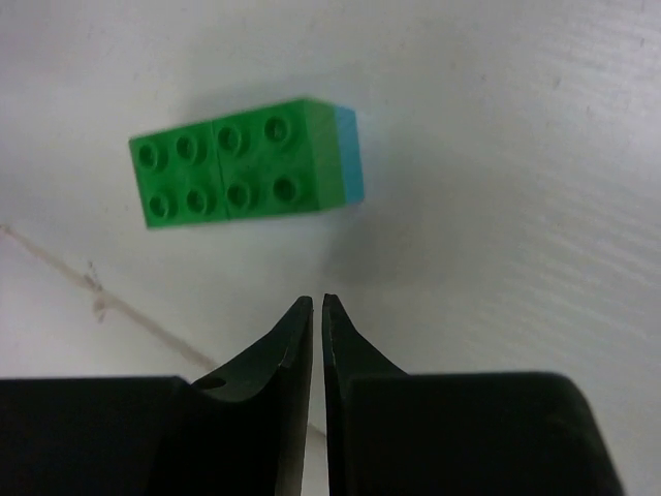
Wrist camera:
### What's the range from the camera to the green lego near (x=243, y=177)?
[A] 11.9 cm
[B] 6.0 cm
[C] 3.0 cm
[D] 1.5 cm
[A]

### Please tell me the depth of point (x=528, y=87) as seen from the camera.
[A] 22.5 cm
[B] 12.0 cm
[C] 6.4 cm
[B]

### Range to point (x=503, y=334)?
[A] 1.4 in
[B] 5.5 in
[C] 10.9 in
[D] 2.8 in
[B]

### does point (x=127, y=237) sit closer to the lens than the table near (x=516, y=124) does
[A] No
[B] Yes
[A]

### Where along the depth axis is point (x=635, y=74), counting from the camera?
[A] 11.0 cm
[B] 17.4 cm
[A]

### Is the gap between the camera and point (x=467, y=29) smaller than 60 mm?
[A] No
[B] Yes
[A]

